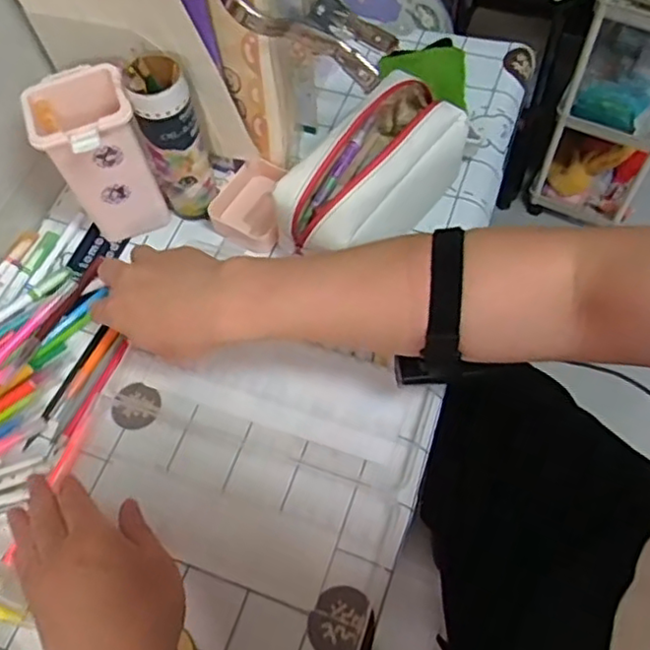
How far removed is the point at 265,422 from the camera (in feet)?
1.766

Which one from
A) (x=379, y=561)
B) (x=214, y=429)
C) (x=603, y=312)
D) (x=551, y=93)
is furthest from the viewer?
(x=551, y=93)

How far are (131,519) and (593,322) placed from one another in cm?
33.0

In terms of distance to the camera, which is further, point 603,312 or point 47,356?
point 47,356

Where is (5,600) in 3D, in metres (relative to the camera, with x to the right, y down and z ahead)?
(-0.233, 0.201, 0.478)

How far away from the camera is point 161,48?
0.534 m

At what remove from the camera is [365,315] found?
428 mm

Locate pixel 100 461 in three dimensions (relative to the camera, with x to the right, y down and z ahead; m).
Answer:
(-0.181, 0.110, 0.529)

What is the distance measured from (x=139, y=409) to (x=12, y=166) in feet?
0.863

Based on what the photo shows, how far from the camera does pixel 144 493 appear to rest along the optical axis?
20.15 inches

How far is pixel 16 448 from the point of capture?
53.3 cm

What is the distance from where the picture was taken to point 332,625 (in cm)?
46.5

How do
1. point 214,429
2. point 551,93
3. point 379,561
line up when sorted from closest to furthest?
point 379,561
point 214,429
point 551,93

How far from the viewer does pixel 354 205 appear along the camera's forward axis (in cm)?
52.7

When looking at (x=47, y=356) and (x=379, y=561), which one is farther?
(x=47, y=356)

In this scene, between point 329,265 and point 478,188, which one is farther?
point 478,188

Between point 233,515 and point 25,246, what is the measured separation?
330 millimetres

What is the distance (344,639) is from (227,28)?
467 mm

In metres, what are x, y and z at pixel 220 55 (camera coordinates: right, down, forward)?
(-0.087, -0.223, 0.540)

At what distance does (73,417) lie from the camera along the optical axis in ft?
1.799

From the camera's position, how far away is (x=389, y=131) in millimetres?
654

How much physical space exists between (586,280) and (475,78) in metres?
0.400

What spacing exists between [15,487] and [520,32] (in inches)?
55.82
